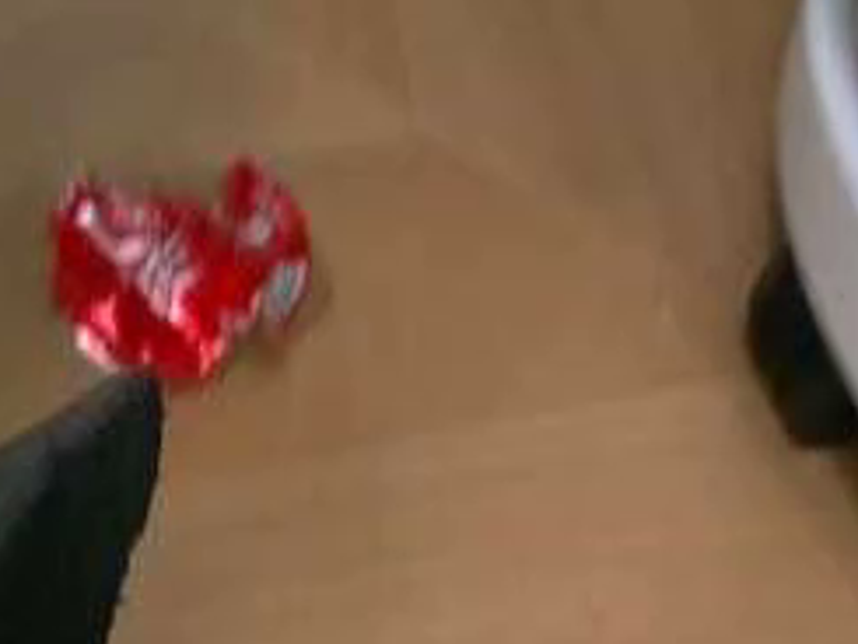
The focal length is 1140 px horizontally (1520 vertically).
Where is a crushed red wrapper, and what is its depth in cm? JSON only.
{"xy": [166, 281], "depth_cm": 43.2}
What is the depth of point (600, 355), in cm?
47.0
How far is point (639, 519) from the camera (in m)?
0.431
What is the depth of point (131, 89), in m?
0.548
